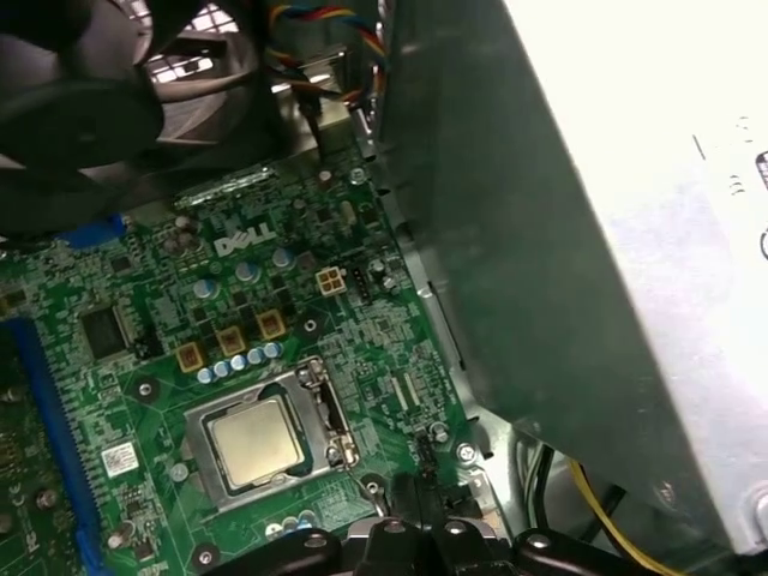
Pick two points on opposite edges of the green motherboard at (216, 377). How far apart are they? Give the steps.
True span: about 15.8 cm
Edge pixels: (70, 432), (420, 301)
Span in the image = sqrt((420 - 70)^2 + (432 - 301)^2) = 374 px
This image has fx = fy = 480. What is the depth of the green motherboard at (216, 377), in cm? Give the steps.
Distance = focal length * true span / span in the image = 480 * 15.8 / 374 = 20.3 cm
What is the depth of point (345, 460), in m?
0.200
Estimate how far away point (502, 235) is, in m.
0.115
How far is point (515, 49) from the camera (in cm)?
7.7
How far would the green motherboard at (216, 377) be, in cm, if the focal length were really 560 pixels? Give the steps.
Distance = focal length * true span / span in the image = 560 * 15.8 / 374 = 23.7 cm
